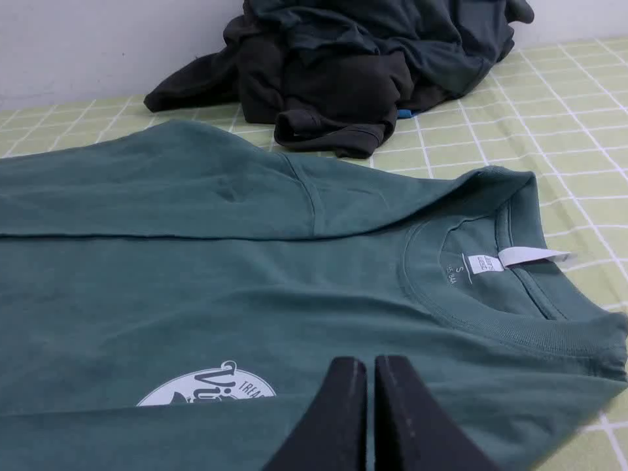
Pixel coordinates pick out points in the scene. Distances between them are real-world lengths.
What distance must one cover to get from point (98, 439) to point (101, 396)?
2.7cm

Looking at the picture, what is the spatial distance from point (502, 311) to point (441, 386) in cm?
7.0

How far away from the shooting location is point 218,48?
743mm

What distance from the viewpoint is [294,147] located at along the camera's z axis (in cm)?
56.5

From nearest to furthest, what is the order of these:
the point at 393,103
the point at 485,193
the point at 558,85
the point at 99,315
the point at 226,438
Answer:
the point at 226,438, the point at 99,315, the point at 485,193, the point at 393,103, the point at 558,85

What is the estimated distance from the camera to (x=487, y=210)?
0.415 meters

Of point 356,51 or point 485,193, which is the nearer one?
point 485,193

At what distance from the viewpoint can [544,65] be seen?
0.673 m

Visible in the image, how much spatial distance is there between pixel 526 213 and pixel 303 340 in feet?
0.616

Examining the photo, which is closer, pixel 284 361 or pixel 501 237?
pixel 284 361

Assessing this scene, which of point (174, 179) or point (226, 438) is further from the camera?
point (174, 179)

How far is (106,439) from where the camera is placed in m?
0.287

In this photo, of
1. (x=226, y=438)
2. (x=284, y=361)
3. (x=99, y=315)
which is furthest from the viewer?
(x=99, y=315)

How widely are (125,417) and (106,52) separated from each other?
582 mm

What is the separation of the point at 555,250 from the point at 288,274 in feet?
0.585

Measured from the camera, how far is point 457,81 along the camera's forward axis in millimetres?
600

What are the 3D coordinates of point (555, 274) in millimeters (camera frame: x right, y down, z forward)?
(148, 24, 357)

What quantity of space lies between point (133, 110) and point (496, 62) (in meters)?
0.438

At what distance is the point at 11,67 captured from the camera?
776 millimetres

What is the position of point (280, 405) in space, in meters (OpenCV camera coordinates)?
(-0.016, 0.083, 0.290)

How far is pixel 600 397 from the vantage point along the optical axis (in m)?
0.279

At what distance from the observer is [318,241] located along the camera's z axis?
0.410 metres

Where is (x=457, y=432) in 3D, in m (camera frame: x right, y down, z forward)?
(0.021, 0.028, 0.084)
